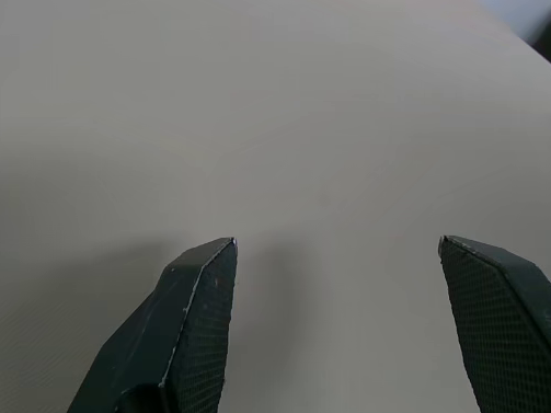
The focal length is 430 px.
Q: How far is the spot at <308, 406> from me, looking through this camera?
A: Approximately 10.2 centimetres
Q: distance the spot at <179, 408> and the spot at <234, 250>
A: Approximately 4.6 centimetres
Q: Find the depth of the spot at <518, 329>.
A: Approximately 6.5 centimetres
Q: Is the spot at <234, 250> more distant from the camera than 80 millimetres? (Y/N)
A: Y
